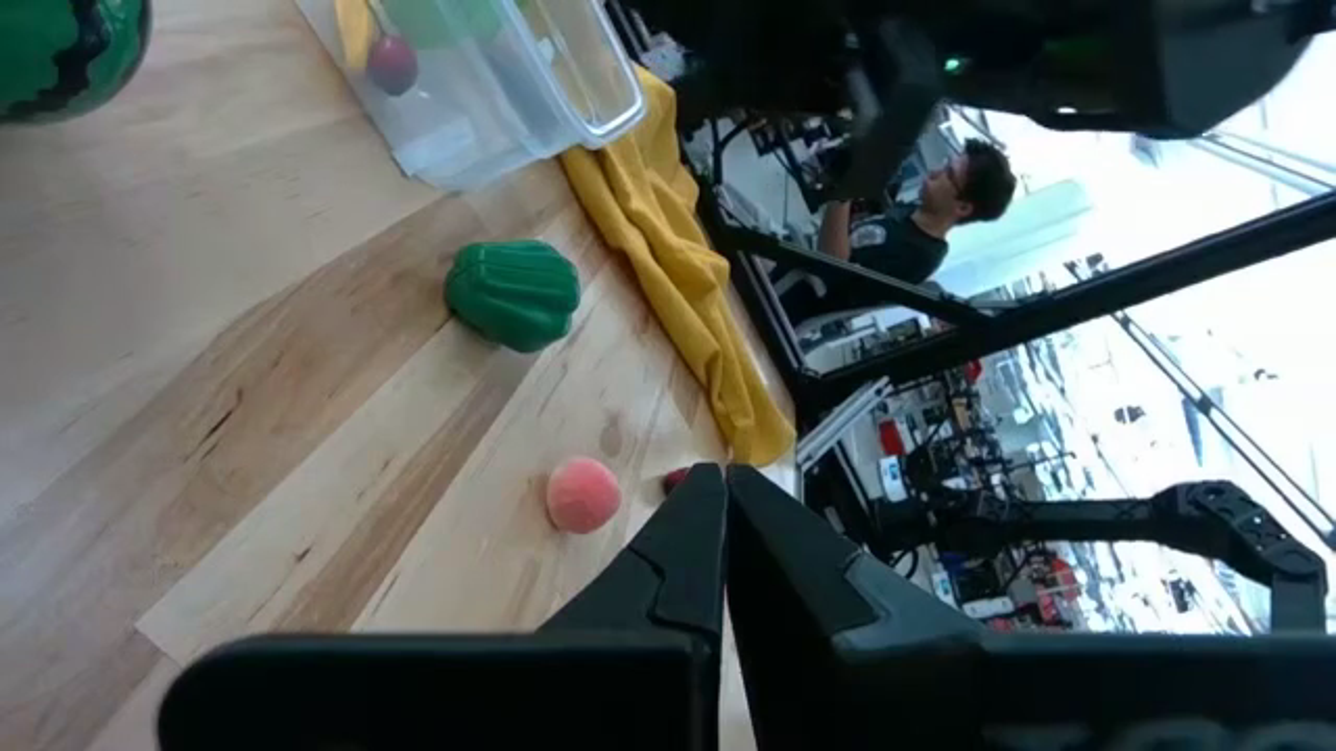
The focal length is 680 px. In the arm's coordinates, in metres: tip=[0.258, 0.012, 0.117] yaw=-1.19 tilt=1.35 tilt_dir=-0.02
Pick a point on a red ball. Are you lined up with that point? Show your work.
Red ball: at (581, 489)
Spot straight below the gripper: (207, 665)
Error right in the picture: about 0.111 m
Error up in the picture: about 0.113 m
Picture right, in the arm's axes = (cos(yaw), sin(yaw)) = (cos(-1.19), sin(-1.19)) = (0.372, -0.928)
Picture up, in the arm's axes = (-sin(yaw), cos(yaw)) = (0.928, 0.372)
Move = error right * picture right + error up * picture up = 0.111 * (0.372, -0.928) + 0.113 * (0.928, 0.372) = (0.146, -0.061) m
Target = tip + move = (0.258, 0.012) + (0.146, -0.061) = (0.404, -0.049) m
Distance to move = sqrt(0.146^2 + (-0.061)^2) = 0.158 m
Lined up (within 0.02 m)? 0.158 >= 0.02, so no
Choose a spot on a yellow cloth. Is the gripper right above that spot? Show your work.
Yellow cloth: at (633, 184)
Spot straight below the gripper: (207, 665)
Error right in the picture: about 0.124 m
Error up in the picture: about 0.394 m
Picture right, in the arm's axes = (cos(yaw), sin(yaw)) = (cos(-1.19), sin(-1.19)) = (0.372, -0.928)
Picture up, in the arm's axes = (-sin(yaw), cos(yaw)) = (0.928, 0.372)
Move = error right * picture right + error up * picture up = 0.124 * (0.372, -0.928) + 0.394 * (0.928, 0.372) = (0.412, 0.031) m
Target = tip + move = (0.258, 0.012) + (0.412, 0.031) = (0.670, 0.043) m
Distance to move = sqrt(0.412^2 + 0.031^2) = 0.413 m
Lined up (within 0.02 m)? 0.413 >= 0.02, so no
